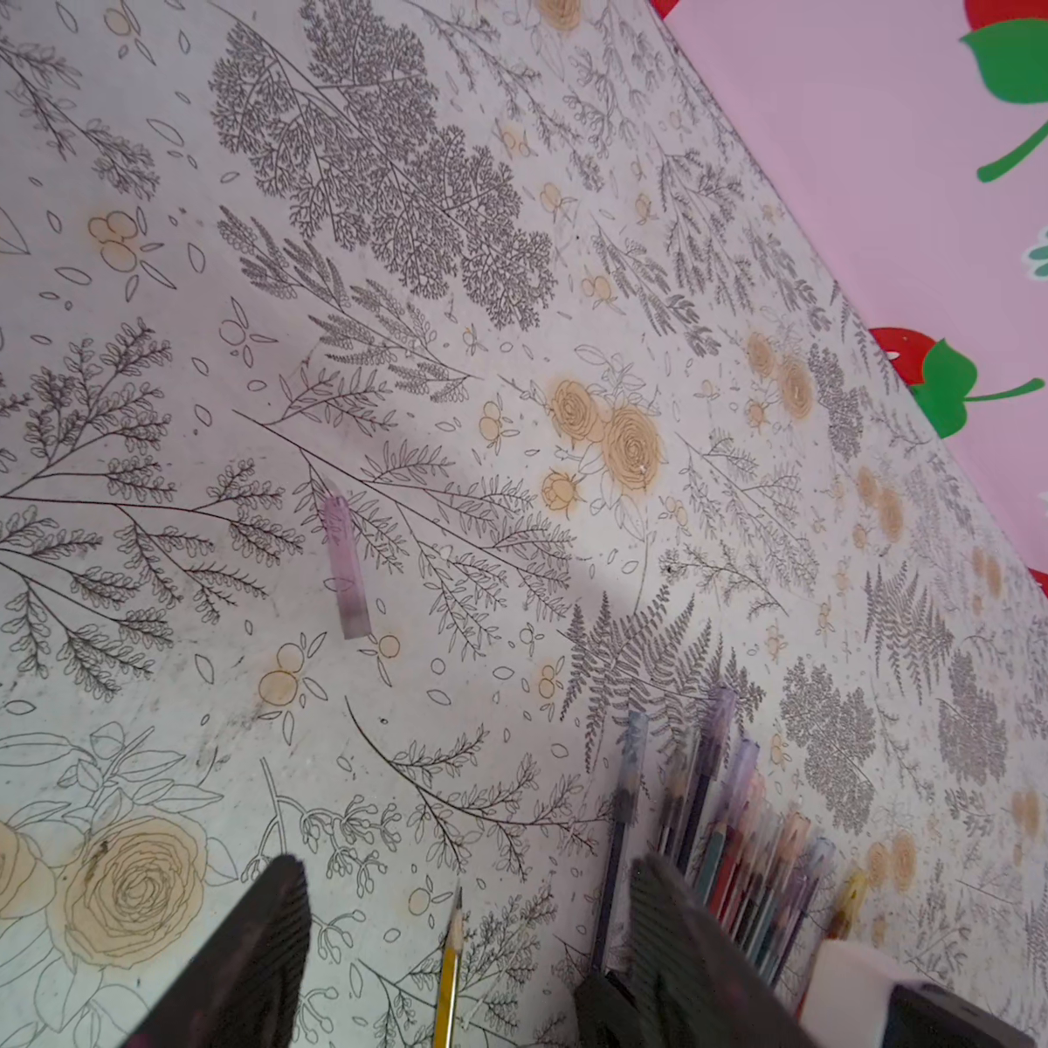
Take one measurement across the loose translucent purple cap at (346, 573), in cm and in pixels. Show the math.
Real size ≈ 5.0 cm
Edges: (330, 490), (359, 637)
Size in the image = √((359 - 330)² + (637 - 490)²) = 150 px
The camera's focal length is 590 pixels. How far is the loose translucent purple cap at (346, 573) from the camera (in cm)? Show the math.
Depth = focal length × real size / size in the image = 590 × 5.0 / 150 = 19.7 cm
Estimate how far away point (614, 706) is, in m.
0.279
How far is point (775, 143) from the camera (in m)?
0.407
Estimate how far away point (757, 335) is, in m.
0.378
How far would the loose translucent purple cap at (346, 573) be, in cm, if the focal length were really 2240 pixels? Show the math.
Depth = focal length × real size / size in the image = 2240 × 5.0 / 150 = 74.7 cm
